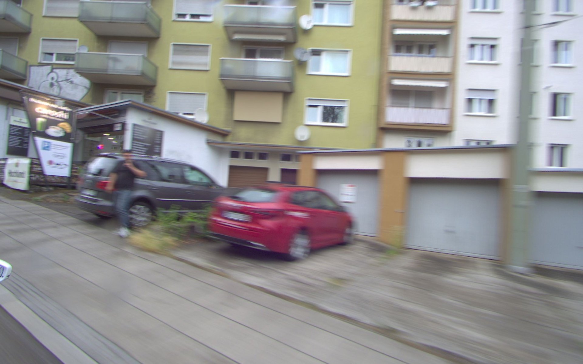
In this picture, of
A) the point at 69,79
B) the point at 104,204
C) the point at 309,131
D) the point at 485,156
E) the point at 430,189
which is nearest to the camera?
the point at 104,204

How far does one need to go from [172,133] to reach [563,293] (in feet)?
47.9

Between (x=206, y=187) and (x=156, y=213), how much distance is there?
162cm

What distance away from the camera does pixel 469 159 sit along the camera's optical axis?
833 centimetres

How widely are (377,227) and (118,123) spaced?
11724 mm

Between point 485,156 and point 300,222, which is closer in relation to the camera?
point 300,222

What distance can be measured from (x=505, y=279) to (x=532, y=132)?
3464 mm

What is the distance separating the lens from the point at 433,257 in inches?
302

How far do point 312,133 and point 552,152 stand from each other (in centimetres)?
1307

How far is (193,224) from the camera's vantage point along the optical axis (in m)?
6.53

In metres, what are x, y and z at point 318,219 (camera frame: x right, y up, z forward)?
(0.53, -0.59, 6.24)

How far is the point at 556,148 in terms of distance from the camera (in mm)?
17116

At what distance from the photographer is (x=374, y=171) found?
9.99 m

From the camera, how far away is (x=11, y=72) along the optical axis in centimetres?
1709

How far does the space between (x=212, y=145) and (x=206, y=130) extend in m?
0.89

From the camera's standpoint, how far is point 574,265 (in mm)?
8583

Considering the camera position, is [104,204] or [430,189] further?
[430,189]

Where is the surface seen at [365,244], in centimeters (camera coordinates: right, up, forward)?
(199, -144, 826)

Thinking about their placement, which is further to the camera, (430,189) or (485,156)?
(430,189)

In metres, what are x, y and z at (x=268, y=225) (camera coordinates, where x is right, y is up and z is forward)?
(-0.42, -0.59, 5.11)

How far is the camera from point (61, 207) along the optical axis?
7975 mm

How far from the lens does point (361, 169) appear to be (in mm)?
10211

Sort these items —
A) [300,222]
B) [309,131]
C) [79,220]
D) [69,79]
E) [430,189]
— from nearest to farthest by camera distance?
[300,222], [79,220], [430,189], [309,131], [69,79]
